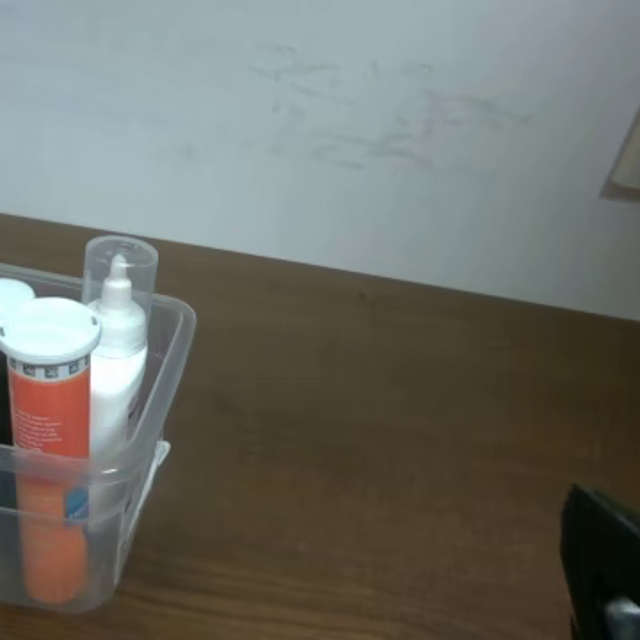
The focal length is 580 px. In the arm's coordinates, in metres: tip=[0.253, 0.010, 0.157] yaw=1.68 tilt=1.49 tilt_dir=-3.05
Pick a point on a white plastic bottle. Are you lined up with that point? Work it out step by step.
White plastic bottle: pixel (123, 347)
Spot straight below the gripper: below the image
Offset right in the image: about -0.040 m
Offset up in the image: about 0.145 m
Image right, in the arm's axes = (cos(yaw), sin(yaw)) = (cos(1.68), sin(1.68)) = (-0.109, 0.994)
Image up, in the arm's axes = (-sin(yaw), cos(yaw)) = (-0.994, -0.109)
Move = offset right * image right + offset up * image up = -0.040 * (-0.109, 0.994) + 0.145 * (-0.994, -0.109) = (-0.140, -0.056) m
Goal = tip + move = (0.253, 0.010) + (-0.140, -0.056) = (0.113, -0.046) m
Distance to move = sqrt((-0.140)^2 + (-0.056)^2) = 0.151 m
Lined up (within 0.02 m)? 0.151 >= 0.02, so no
